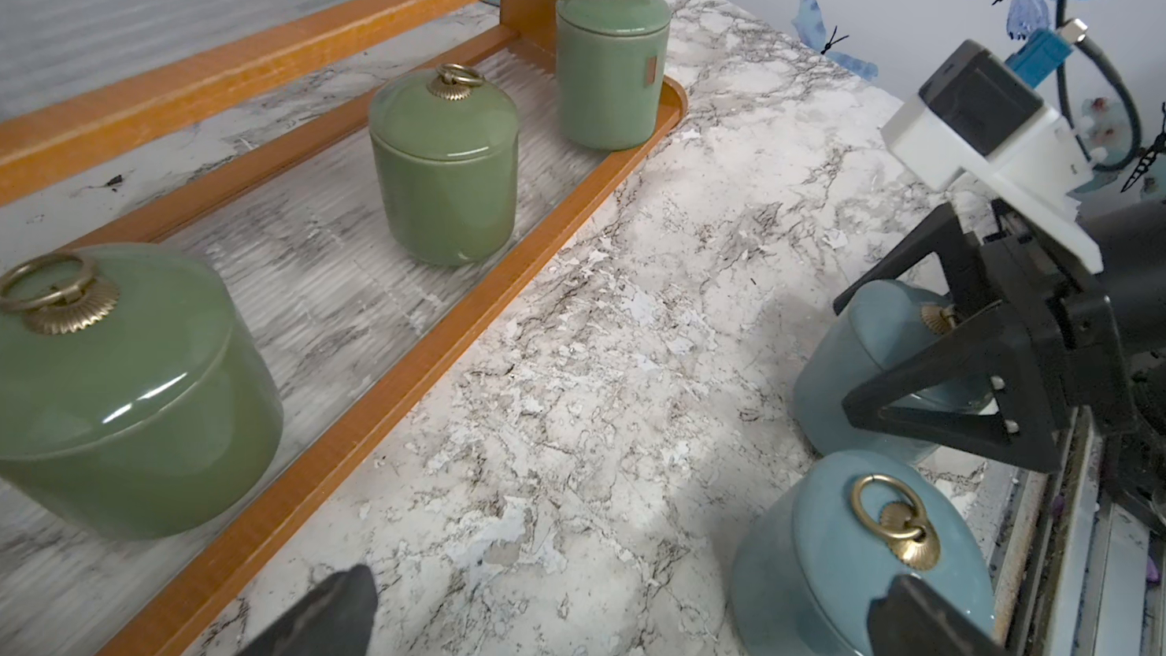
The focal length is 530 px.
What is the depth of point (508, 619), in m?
0.221
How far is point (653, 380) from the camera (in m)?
0.310
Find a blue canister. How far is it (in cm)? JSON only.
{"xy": [860, 525], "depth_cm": 18.5}
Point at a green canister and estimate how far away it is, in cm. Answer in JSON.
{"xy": [94, 377], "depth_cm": 15.1}
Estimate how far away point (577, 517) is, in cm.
25.2
